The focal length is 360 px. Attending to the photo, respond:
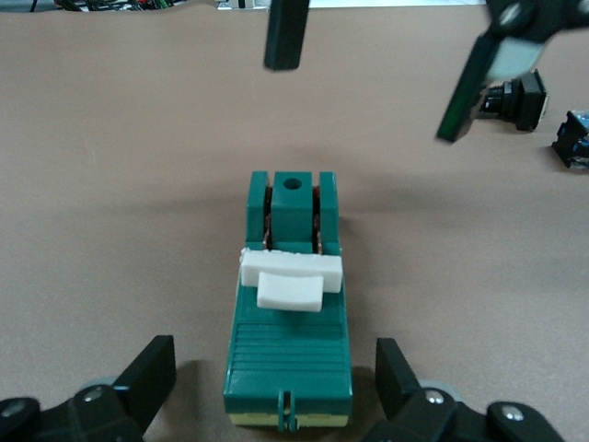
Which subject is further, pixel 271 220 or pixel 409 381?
pixel 271 220

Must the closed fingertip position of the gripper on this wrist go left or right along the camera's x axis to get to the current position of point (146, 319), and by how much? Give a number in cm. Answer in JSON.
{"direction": "left", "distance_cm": 6.2}

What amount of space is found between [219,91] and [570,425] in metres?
0.357

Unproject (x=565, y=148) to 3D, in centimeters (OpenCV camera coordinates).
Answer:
(19.9, -5.7, 26.2)

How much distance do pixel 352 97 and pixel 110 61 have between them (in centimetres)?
29.4

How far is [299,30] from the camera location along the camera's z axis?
174 mm

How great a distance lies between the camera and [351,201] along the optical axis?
0.233 metres

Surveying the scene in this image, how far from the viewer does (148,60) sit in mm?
423

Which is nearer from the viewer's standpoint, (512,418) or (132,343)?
(512,418)

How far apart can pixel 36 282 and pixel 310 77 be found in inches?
12.22

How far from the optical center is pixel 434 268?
19.2 cm

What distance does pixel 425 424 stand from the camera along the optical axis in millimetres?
94

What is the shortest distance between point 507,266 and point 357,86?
246 mm

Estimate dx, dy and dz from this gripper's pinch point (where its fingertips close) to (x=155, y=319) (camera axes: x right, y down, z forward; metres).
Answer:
(-0.057, -0.017, 0.005)

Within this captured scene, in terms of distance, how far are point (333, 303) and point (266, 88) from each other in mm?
284

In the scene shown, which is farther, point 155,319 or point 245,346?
point 155,319

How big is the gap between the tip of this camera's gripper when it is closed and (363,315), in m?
0.046

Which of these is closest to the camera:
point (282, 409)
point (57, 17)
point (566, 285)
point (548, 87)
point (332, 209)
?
point (282, 409)

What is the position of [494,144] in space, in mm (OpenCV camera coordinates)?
(158, -65, 284)

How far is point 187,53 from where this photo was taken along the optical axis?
17.17 inches

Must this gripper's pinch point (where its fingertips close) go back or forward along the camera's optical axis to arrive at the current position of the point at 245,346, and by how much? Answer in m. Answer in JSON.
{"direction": "back", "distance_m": 0.037}

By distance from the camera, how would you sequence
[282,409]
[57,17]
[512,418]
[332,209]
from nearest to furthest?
[512,418] < [282,409] < [332,209] < [57,17]

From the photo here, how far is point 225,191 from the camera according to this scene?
0.791 ft

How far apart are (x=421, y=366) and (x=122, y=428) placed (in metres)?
0.117

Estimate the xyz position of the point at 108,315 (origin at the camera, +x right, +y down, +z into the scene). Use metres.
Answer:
(-0.091, 0.044, 0.171)

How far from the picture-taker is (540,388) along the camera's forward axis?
0.145 metres

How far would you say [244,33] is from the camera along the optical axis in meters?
0.494
